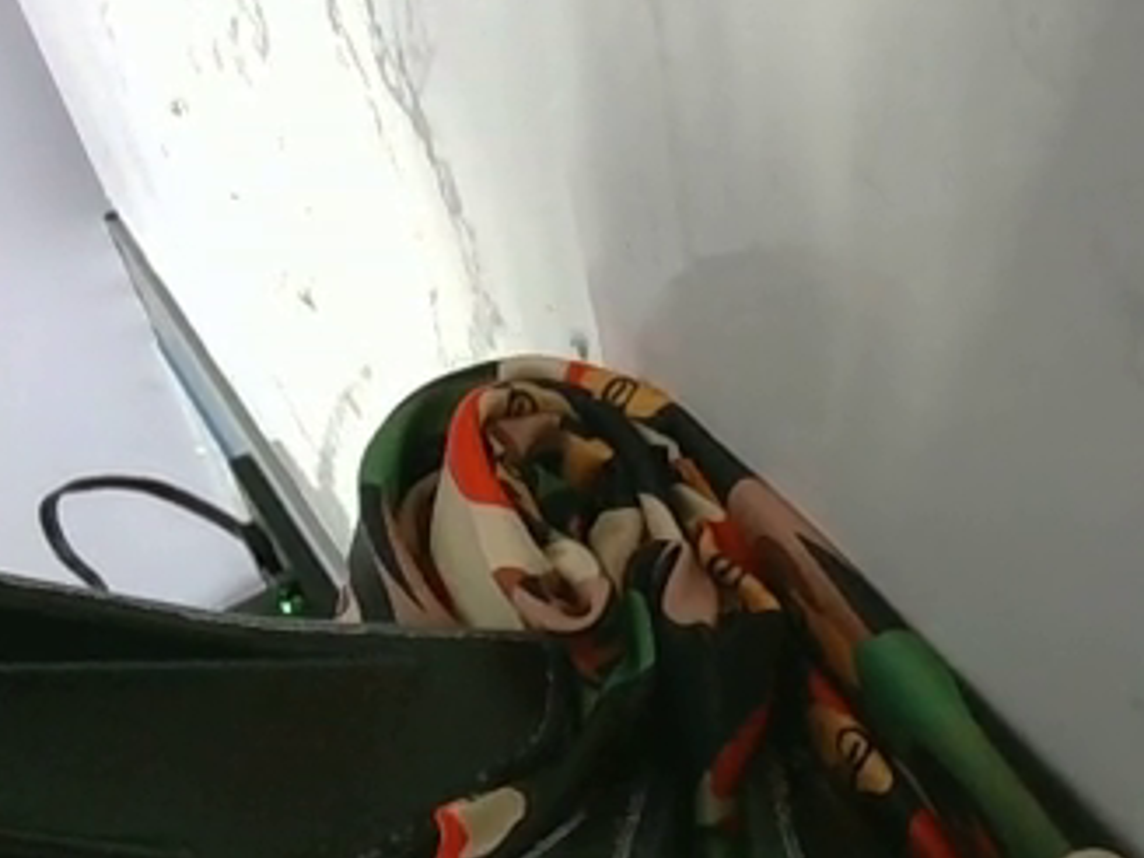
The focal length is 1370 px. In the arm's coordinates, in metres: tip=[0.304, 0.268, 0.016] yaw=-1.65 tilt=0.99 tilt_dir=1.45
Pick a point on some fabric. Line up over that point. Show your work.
Fabric: pixel (540, 495)
Where the gripper would land: (780, 714)
Gap right in the picture ≈ -0.020 m
Gap up in the picture ≈ 0.026 m
Picture right, in the arm's axes = (cos(yaw), sin(yaw)) = (cos(-1.65), sin(-1.65)) = (-0.079, -0.997)
Picture up, in the arm's axes = (-sin(yaw), cos(yaw)) = (0.997, -0.079)
Move = gap right · picture right + gap up · picture up = -0.020 · (-0.079, -0.997) + 0.026 · (0.997, -0.079) = (0.028, 0.018) m
Goal = tip + move = (0.304, 0.268) + (0.028, 0.018) = (0.332, 0.286) m
Distance to move = √(0.028² + 0.018²) = 0.033 m
Lined up before the move (within 0.02 m)? 0.033 ≥ 0.02, so no
